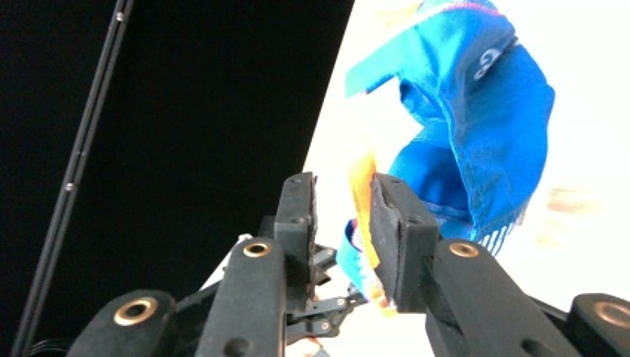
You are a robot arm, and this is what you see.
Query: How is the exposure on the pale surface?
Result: Very bright, overexposed
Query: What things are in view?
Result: Gripper jaws, blue fabric, pale surface, dark rail
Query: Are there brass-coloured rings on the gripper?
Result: Yes, several
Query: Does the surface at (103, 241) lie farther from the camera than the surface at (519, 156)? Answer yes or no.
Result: Yes.
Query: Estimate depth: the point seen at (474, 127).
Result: Approximately 0.152 meters.
